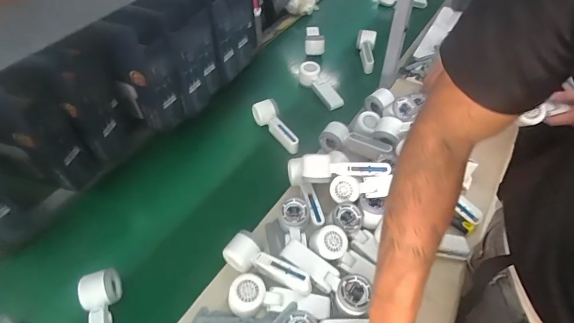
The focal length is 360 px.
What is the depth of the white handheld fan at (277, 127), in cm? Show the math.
Endpoints: (258, 102), (292, 155)
Actual span ≈ 15.3 cm
Span in pixels = √((292 - 258)² + (155 - 102)²) = 63 px
Depth = focal length × actual span / span in pixels = 360 × 15.3 / 63 = 87.4 cm
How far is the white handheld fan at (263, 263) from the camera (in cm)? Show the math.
Endpoints: (230, 241), (307, 294)
Actual span ≈ 16.1 cm
Span in pixels = √((307 - 230)² + (294 - 241)²) = 93 px
Depth = focal length × actual span / span in pixels = 360 × 16.1 / 93 = 62.3 cm
